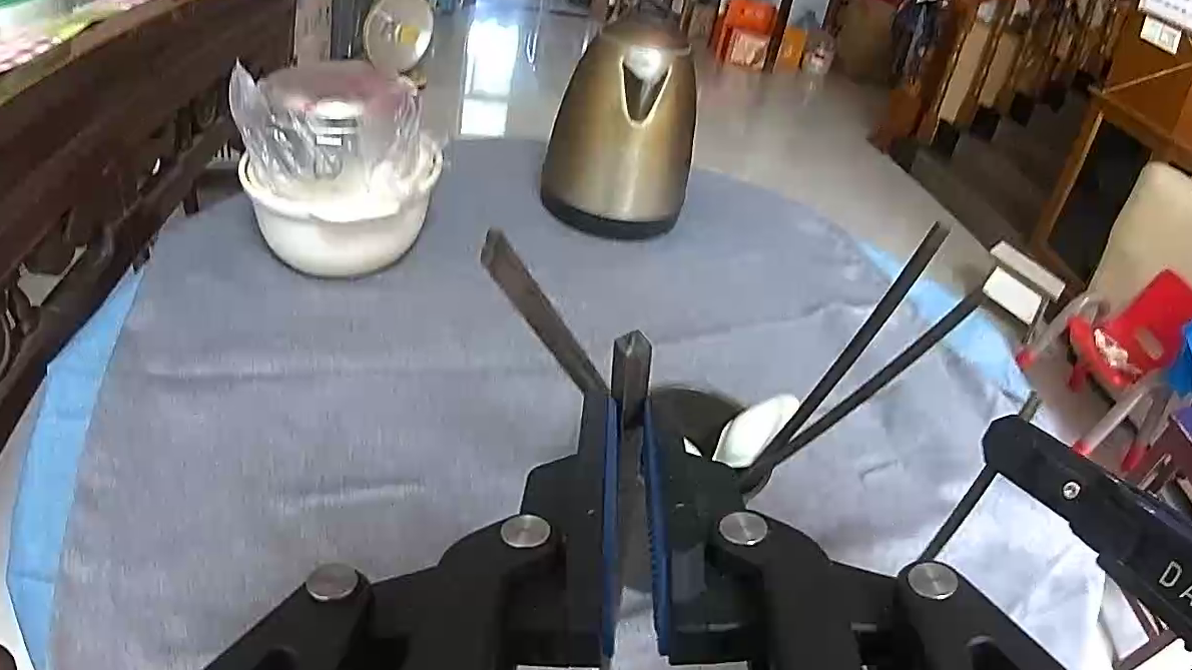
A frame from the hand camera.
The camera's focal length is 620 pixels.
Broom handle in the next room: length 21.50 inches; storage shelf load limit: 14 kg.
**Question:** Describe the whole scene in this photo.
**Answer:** A black gripper with blue-lined jaws holds a dark stick-like object over a table covered with a grey-blue cloth. A gold-toned kettle, a white bowl with a plastic-wrapped item in it, and a dark container with long dark sticks and a white utensil are on the table. Behind it are a shiny tiled floor, a staircase and a small red chair.

**Question:** How long is the kettle at (621,125) at its longest point in cm? Digits only.
**Answer:** 24.1

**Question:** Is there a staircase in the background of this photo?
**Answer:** Yes, on the right.

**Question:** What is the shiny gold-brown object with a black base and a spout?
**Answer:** A kettle.

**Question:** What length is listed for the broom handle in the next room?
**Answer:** The broom handle's listed length is 21.50 inches.

**Question:** Teleop here, how wide is the kettle at (621,125) so I can set the jaws in cm? Digits only.
**Answer:** 14.0

